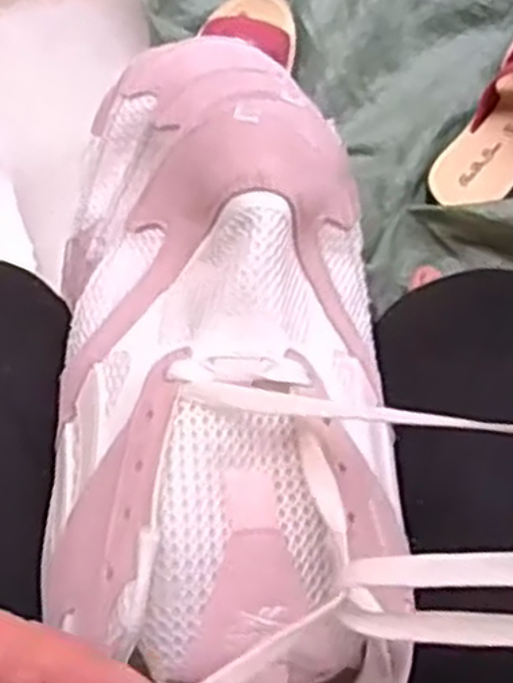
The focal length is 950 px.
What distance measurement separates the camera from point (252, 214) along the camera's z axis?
330 millimetres

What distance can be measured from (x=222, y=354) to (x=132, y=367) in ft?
0.110

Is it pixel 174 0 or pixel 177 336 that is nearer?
pixel 177 336

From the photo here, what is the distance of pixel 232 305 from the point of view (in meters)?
0.332

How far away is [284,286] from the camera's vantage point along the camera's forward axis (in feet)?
1.106

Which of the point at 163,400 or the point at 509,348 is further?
the point at 509,348

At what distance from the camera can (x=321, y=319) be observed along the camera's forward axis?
0.348 meters

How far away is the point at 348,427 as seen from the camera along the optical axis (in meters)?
0.328

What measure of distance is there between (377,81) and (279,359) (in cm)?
60.5

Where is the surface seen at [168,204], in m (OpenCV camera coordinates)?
(-0.033, -0.051, 0.361)

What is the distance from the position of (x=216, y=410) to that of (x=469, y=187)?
0.556 meters

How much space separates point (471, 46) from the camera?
2.869 ft

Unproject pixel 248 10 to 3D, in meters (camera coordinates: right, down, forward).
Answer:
(-0.007, -0.291, 0.865)

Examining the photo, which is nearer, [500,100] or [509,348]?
[509,348]

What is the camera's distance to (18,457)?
341 mm

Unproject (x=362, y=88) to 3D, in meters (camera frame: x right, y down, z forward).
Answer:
(0.094, -0.223, 0.864)

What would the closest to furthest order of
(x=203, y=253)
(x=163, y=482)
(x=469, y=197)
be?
(x=163, y=482) < (x=203, y=253) < (x=469, y=197)

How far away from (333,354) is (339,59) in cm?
55.2

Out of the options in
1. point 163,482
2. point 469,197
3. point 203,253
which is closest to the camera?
point 163,482

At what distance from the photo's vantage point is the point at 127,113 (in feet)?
1.294

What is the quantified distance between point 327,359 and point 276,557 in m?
0.076

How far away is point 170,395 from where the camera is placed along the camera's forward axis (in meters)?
0.317
